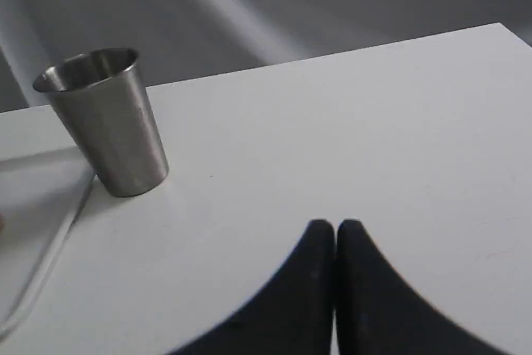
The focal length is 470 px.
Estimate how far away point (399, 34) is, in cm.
132.0
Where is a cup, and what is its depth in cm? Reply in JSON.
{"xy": [91, 87], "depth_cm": 39.1}
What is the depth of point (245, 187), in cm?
45.1
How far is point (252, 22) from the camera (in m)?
1.210
